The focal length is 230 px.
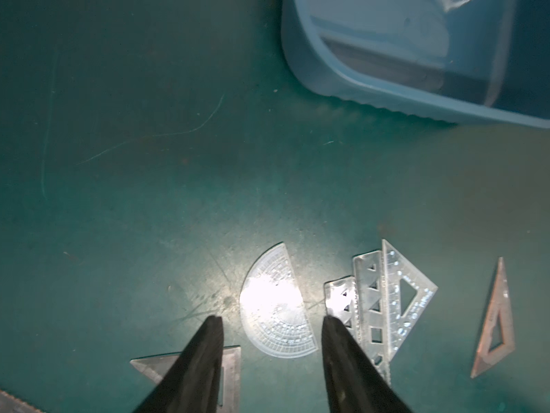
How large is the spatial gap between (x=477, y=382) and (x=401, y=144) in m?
0.289

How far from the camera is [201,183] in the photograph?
7.00 inches

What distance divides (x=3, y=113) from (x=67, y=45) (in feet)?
0.188

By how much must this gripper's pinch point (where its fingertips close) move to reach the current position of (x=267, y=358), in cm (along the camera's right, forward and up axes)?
(-0.6, 11.6, -8.0)

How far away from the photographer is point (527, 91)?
0.641 ft

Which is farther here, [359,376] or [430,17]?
[430,17]

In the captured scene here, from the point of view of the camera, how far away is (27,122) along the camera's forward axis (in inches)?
5.79

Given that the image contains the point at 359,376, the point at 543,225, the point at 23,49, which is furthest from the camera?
the point at 543,225

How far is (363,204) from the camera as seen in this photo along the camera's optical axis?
213mm

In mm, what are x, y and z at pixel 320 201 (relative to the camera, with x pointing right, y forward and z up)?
(39, 203, 4)

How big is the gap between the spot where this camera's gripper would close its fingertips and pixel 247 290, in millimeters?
105

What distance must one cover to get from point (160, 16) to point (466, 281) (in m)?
0.365

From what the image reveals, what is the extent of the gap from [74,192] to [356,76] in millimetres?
196

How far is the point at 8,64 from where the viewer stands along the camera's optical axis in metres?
0.141

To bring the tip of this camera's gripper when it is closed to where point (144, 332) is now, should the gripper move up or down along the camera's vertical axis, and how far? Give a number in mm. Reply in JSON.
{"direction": "down", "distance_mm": 45}

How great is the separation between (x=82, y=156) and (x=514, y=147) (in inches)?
15.72

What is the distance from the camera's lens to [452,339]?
0.264 metres

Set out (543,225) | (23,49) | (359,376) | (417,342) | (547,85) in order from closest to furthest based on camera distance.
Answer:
1. (359,376)
2. (23,49)
3. (547,85)
4. (417,342)
5. (543,225)

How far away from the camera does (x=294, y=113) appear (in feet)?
0.613

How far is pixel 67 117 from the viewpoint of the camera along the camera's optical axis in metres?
0.152

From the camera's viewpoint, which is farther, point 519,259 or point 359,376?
point 519,259

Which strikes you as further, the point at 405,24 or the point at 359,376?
the point at 405,24

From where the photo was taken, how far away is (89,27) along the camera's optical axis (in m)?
0.147

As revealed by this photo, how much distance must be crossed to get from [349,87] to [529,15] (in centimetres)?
21.6

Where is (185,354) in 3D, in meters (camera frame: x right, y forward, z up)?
(-0.028, 0.074, -0.044)

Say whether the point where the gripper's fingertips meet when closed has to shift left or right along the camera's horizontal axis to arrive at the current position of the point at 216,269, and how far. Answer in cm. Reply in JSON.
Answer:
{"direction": "left", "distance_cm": 4.8}

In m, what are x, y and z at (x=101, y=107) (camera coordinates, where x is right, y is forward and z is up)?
(-0.119, 0.155, 0.064)
